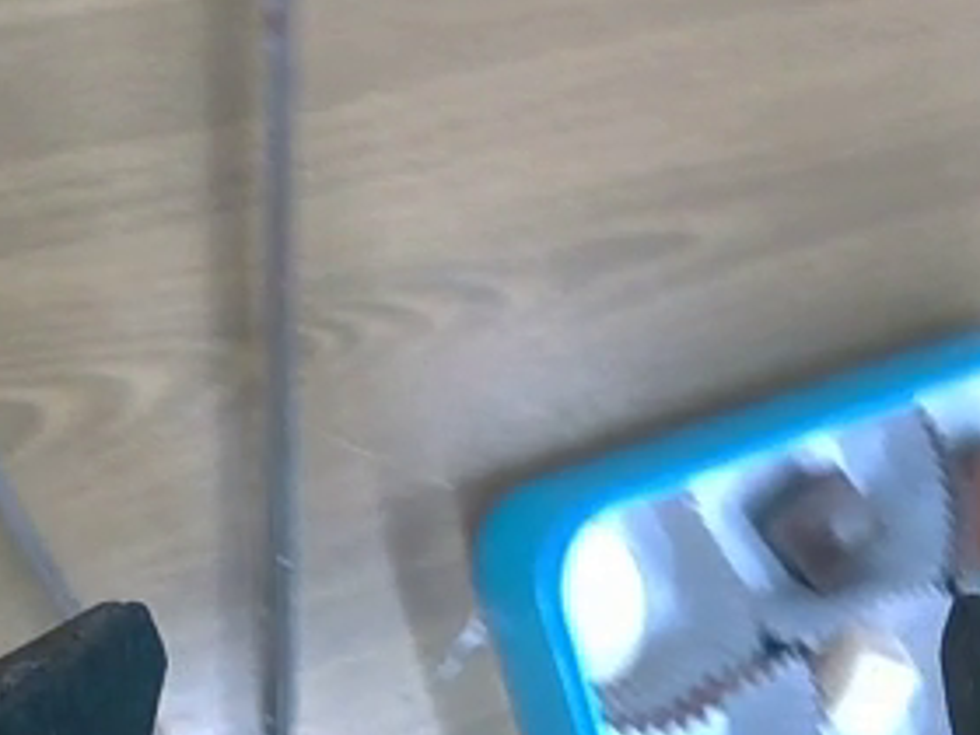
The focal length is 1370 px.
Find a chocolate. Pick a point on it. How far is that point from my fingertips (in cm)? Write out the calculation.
Where the fingertips would meet: at (544, 632), depth ≈ 14.9 cm
Chocolate: at (817, 519), depth ≈ 37.0 cm
Ahead = object depth − fingertip depth = 37.0 − 14.9 = 22.1 cm
Right of the fingertips ≈ 7.1 cm
Down from the fingertips ≈ -0.4 cm
Distance = √(ahead² + right² + down²) = √(22.1² + 7.1² + (-0.4)²) = 23.2 cm
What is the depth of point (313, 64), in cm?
33.9
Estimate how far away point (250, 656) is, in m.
0.336
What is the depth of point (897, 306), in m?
0.399
